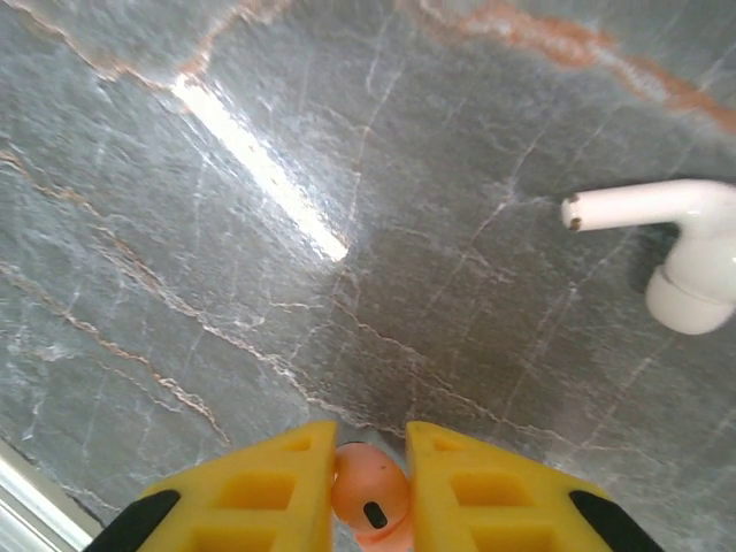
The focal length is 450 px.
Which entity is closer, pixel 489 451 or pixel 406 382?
pixel 489 451

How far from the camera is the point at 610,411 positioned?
8.8 centimetres

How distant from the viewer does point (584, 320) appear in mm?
83

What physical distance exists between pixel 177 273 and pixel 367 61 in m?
0.061

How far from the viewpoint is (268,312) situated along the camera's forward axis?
0.322 ft

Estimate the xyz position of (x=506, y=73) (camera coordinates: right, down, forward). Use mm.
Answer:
(21, -32, 72)

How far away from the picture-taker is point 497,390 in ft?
0.303

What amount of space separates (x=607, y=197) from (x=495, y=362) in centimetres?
3.8

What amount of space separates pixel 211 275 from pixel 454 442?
61mm

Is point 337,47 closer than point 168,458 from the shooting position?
Yes

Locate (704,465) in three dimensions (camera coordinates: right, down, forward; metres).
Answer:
(0.065, 0.038, 0.087)

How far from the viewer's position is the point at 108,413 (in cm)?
12.2

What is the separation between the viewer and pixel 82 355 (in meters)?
0.116

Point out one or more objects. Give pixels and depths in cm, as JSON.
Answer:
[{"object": "coral-pink earbud", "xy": [368, 489], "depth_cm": 8.5}, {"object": "white earbud", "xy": [679, 247], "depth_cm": 6.9}]

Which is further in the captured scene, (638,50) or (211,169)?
(211,169)

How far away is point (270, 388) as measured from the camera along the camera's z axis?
10.6 centimetres

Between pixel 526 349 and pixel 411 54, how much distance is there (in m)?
0.058

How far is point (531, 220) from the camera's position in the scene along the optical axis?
0.079m
